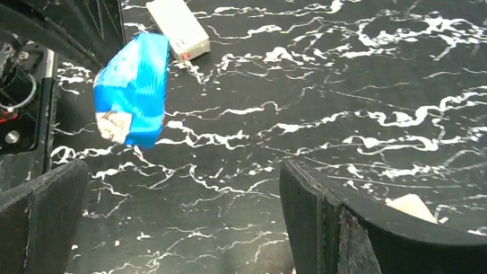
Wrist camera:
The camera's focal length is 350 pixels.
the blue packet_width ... 3.6 cm
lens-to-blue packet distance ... 16.4 cm
